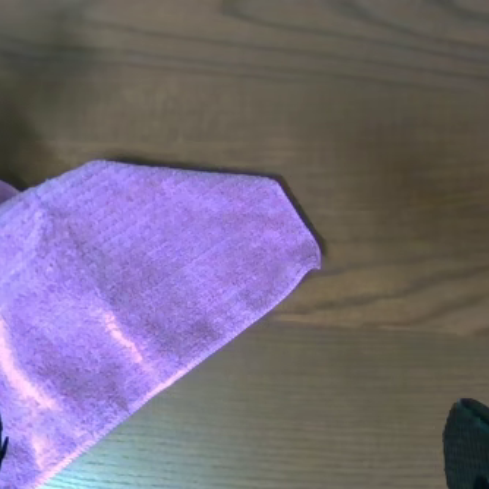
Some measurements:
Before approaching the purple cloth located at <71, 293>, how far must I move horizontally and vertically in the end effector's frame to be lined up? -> The gripper should go 10.2 cm left and 8.4 cm down.
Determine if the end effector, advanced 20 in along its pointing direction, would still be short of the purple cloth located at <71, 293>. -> No
